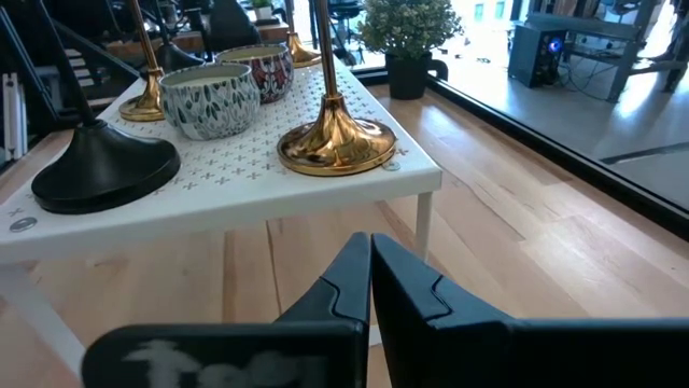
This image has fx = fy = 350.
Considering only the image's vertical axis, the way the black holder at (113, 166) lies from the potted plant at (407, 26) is down.
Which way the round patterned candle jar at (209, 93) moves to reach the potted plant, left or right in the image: right.
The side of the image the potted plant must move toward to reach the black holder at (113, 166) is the left.
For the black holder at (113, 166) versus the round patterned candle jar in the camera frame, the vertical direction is down.
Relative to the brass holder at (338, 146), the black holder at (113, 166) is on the left in the image.
